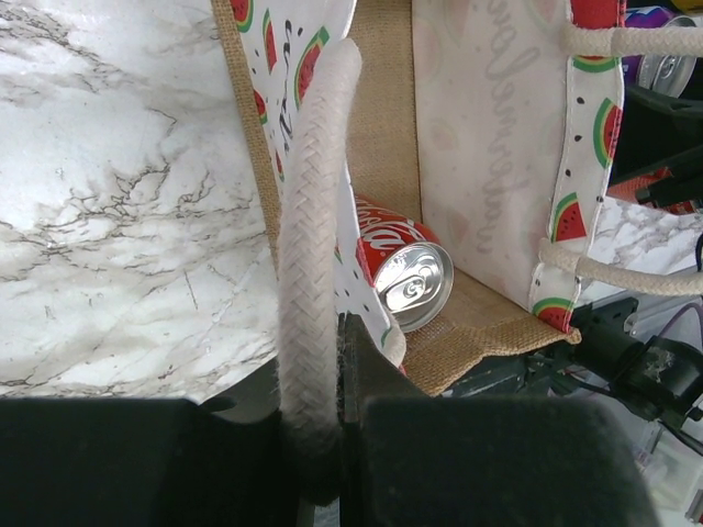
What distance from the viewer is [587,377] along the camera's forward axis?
582mm

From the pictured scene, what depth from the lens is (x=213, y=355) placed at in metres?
0.325

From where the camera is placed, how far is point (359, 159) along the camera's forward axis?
314 mm

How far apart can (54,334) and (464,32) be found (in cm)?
31.2

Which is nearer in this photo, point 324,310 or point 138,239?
point 324,310

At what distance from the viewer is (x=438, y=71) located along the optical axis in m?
0.286

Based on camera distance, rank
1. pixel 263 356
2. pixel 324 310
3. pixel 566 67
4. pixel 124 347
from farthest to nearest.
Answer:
pixel 263 356 > pixel 124 347 > pixel 566 67 > pixel 324 310

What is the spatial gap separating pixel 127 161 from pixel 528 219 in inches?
9.57

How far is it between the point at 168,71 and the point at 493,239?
0.225 m

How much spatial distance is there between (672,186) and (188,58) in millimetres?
285

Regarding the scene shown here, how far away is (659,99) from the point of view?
21.7 centimetres

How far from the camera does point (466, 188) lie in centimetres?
30.4

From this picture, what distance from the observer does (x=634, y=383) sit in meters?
0.460

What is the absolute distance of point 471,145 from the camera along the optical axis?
0.289 metres

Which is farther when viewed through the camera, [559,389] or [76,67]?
[559,389]

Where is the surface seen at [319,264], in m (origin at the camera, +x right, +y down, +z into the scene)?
(-0.006, -0.001, 0.070)

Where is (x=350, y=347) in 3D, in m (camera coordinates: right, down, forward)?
(-0.001, 0.020, 0.109)

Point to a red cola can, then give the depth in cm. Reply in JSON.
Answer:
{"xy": [403, 272], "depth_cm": 22.5}
